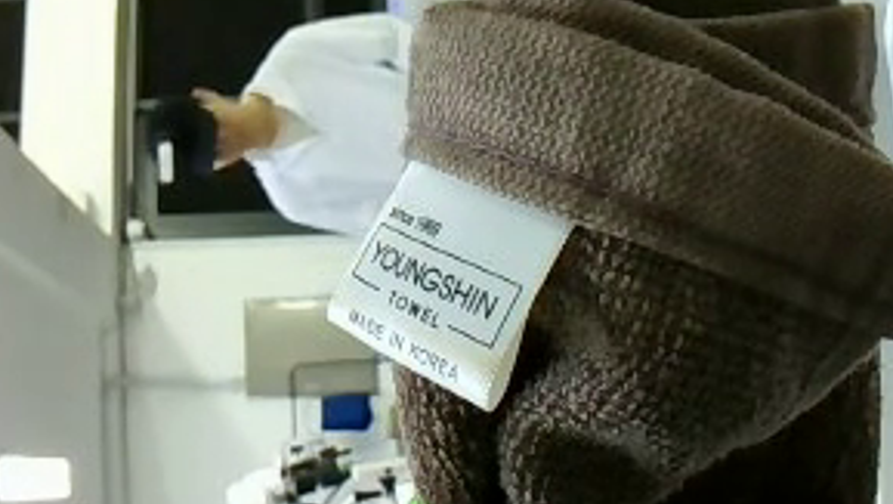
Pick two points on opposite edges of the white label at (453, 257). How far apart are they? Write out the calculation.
Actual size ≈ 2.1 cm
Edge pixels: (409, 367), (481, 190)
Apparent size = √((481 − 409)² + (367 − 190)²) = 191 px
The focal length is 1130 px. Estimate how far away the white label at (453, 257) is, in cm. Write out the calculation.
Distance = focal length × actual size / apparent size = 1130 × 2.1 / 191 = 12.4 cm
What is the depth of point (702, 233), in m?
0.107
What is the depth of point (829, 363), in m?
0.109
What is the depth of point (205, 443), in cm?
516.2
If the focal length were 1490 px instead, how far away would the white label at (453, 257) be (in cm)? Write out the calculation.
Distance = focal length × actual size / apparent size = 1490 × 2.1 / 191 = 16.4 cm
